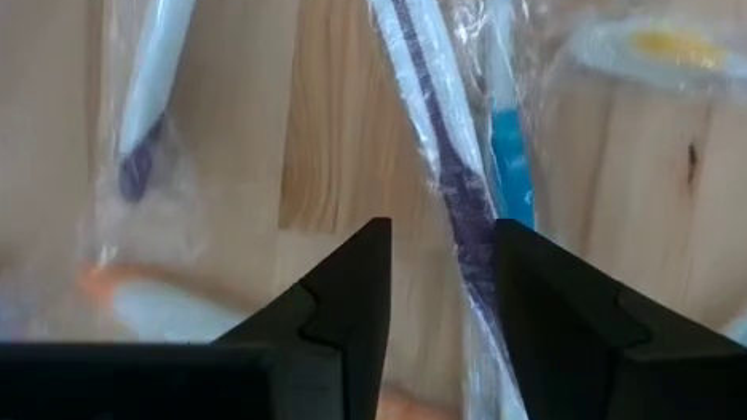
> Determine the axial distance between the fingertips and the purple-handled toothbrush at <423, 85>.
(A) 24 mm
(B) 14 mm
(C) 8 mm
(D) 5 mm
(A) 24 mm
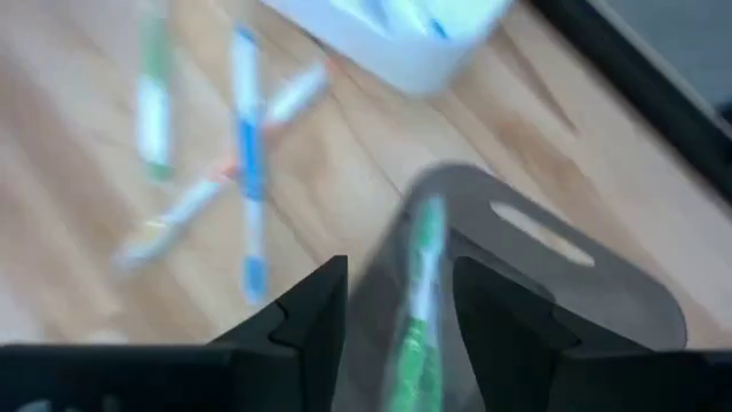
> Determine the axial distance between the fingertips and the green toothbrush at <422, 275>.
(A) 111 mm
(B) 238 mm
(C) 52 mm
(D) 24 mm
(A) 111 mm
